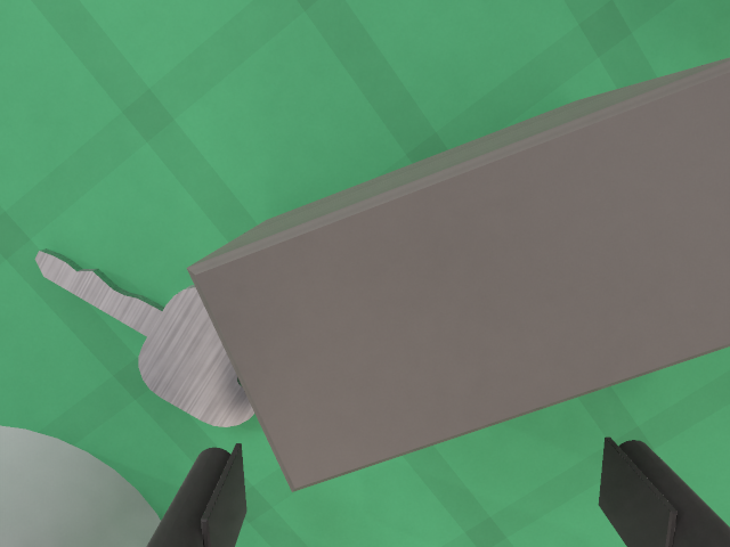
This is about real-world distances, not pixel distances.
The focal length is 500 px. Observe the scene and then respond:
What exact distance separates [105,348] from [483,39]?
97 millimetres

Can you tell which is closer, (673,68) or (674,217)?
(674,217)

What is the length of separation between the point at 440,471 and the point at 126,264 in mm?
81

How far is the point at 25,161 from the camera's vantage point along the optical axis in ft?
0.316

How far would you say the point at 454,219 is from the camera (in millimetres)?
52

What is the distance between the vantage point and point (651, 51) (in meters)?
0.091

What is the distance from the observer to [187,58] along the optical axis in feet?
0.302

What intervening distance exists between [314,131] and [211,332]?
45 mm

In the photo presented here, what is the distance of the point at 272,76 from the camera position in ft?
0.304

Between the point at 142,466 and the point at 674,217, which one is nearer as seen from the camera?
the point at 674,217

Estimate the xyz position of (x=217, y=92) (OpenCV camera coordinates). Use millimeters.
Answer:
(-28, -34, 93)

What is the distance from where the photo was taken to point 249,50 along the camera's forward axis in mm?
92

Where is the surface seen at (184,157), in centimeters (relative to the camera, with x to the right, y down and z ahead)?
(-3.5, -2.2, 9.6)

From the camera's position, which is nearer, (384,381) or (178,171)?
(384,381)

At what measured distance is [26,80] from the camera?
9.3 centimetres

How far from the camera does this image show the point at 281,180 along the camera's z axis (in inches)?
3.81
